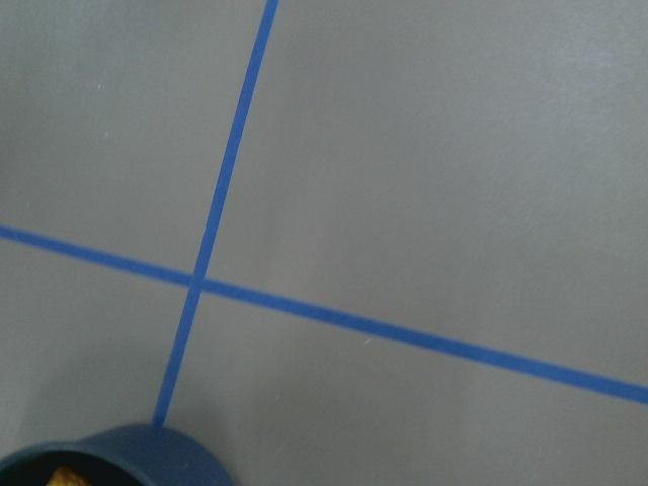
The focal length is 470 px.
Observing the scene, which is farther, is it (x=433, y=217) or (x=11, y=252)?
(x=11, y=252)

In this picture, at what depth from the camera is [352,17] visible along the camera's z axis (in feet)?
1.182

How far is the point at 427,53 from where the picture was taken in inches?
13.61

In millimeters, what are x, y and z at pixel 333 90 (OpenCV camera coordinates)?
(7, -114, 353)

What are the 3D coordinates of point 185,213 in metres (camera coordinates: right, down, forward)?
(-0.106, -0.022, 0.359)

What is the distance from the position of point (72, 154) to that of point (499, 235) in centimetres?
34.2

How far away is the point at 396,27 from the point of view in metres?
0.353

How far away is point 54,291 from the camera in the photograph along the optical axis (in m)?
0.369

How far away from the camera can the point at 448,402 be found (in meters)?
0.303

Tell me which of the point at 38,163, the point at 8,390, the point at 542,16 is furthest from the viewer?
the point at 38,163

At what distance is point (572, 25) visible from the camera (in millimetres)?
330

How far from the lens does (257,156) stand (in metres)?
0.356

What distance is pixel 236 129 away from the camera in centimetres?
36.3

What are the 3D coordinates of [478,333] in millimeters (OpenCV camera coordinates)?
(101, 61, 307)

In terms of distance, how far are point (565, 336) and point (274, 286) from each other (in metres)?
0.196

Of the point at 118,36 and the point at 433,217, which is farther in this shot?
the point at 118,36

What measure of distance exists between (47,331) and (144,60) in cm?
23.3

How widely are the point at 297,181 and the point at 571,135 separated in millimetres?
193

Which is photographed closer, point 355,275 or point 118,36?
point 355,275

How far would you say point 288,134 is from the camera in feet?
1.163

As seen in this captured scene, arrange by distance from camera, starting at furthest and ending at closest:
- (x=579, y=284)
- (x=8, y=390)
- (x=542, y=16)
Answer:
(x=8, y=390), (x=542, y=16), (x=579, y=284)

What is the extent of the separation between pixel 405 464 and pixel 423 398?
4.3 centimetres

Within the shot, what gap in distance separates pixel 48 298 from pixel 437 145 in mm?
322
